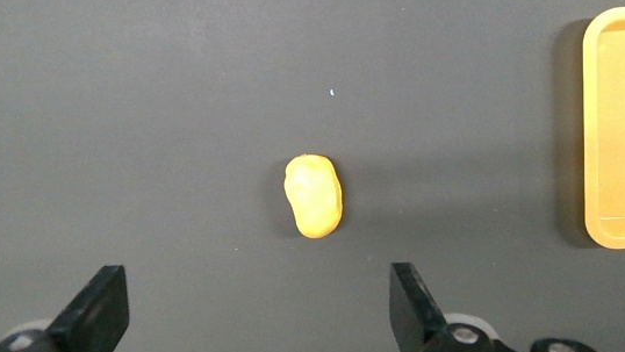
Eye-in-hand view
- Could you estimate how far the lumpy yellow-orange potato is from the fingertips of the gripper?
- about 32.8cm
